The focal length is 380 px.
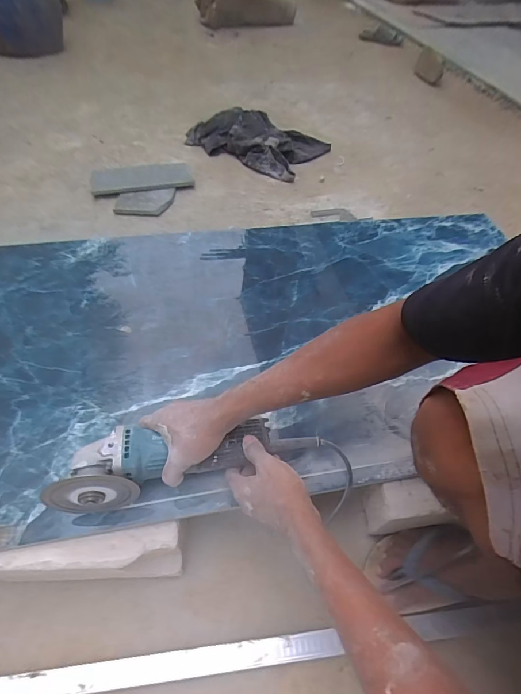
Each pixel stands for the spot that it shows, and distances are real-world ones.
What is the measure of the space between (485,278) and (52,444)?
560mm

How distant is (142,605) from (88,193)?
104.3 centimetres

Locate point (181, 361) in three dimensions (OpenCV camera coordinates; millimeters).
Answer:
(-131, 24, 627)

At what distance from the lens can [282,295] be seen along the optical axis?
2.412 ft

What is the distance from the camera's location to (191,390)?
595 mm

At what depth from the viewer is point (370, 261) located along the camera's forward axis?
815mm

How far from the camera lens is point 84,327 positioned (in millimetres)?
665

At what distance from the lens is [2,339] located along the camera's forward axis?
2.096 feet

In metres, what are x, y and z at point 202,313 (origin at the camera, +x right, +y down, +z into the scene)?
(-0.106, -0.062, 0.692)

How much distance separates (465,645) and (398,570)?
0.370 ft

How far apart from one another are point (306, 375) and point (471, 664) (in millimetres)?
433

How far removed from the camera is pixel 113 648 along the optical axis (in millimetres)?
476

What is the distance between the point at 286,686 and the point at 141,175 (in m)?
1.204

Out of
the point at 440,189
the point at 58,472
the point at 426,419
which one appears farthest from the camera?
the point at 440,189

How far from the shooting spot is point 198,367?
0.621 metres

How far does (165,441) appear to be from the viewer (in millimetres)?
453

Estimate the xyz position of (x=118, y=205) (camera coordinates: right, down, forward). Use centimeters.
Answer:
(-39.9, -39.9, 106.5)

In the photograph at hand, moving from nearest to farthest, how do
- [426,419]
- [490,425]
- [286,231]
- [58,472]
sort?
[490,425]
[426,419]
[58,472]
[286,231]

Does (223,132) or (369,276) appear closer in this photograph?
(369,276)

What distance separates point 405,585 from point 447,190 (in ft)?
3.914

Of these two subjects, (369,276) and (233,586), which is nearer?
(233,586)

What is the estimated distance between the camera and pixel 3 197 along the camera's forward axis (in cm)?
108.6
